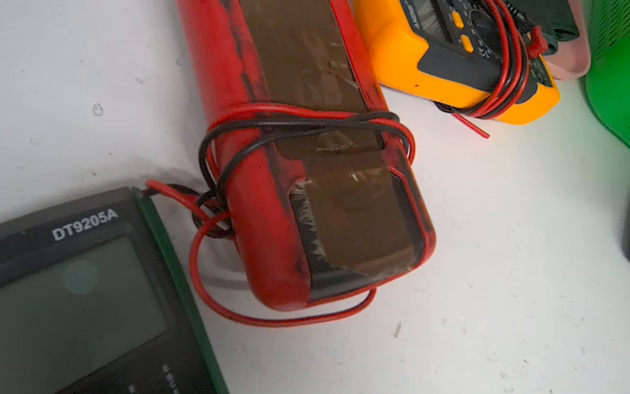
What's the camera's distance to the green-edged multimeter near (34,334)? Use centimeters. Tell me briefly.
From the lens, the green-edged multimeter near (34,334) is about 12.0 cm away.
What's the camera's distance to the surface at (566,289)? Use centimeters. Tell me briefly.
From the lens, the surface at (566,289) is about 26.1 cm away.
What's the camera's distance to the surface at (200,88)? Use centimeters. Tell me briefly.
From the lens, the surface at (200,88) is about 16.3 cm away.
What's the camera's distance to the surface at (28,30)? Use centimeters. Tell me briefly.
From the lens, the surface at (28,30) is about 17.1 cm away.
